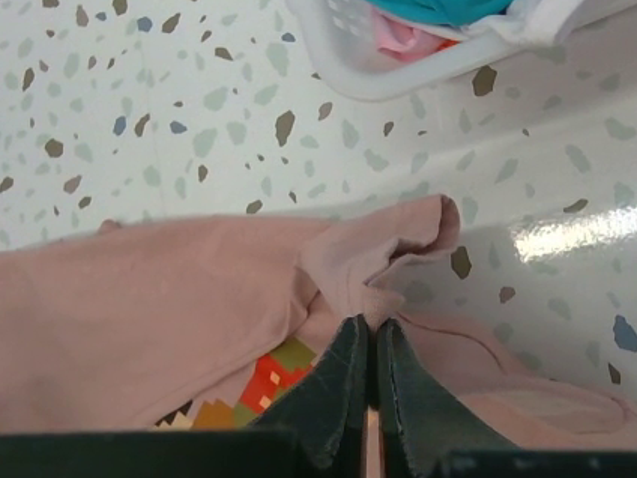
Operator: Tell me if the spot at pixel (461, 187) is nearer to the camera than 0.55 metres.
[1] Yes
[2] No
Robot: [1]
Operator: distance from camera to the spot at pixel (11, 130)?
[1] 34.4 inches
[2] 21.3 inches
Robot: [2]
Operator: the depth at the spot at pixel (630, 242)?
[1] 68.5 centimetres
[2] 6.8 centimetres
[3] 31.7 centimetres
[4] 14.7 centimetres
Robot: [3]
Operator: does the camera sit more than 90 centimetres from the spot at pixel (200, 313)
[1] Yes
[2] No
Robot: [2]
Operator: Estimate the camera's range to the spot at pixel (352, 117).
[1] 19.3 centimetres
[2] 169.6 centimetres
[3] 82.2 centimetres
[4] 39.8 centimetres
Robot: [4]
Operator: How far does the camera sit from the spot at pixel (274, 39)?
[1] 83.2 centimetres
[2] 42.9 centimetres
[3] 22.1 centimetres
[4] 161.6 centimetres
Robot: [2]
